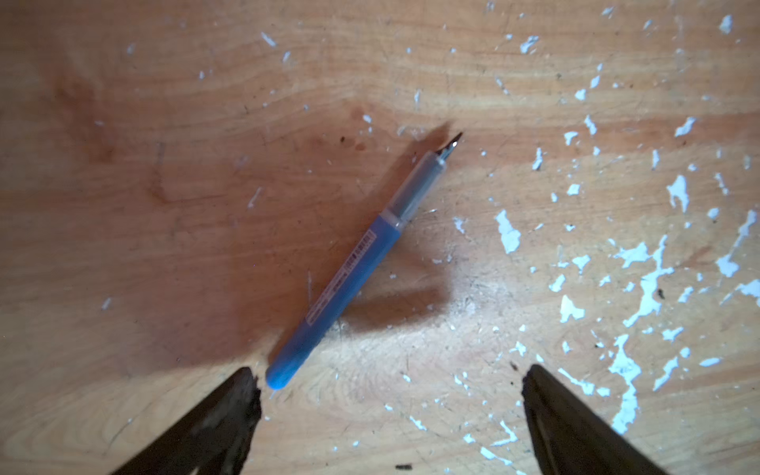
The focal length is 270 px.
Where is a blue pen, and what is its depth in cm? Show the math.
Pixel: (353, 267)
Edge pixels: (267, 383), (461, 132)
Size in the image = √((461 - 267)² + (383 - 132)²) = 317 px
Actual size ≈ 12.2 cm
Distance from the camera = focal length × actual size / size in the image = 270 × 12.2 / 317 = 10.4 cm
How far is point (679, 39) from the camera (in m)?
0.121
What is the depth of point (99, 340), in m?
0.102
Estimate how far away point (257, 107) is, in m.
0.097
